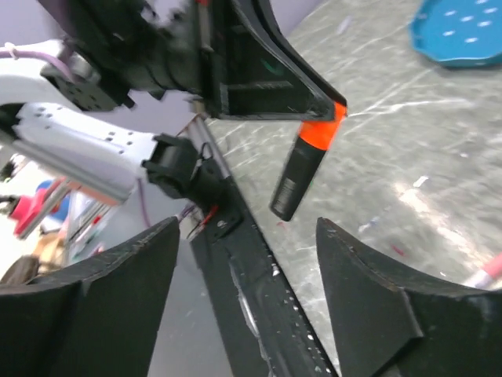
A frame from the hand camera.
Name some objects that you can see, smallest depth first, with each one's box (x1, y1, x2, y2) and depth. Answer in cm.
1. pink marker: [463, 253, 502, 289]; 27.8 cm
2. blue polka dot plate: [409, 0, 502, 68]; 41.9 cm

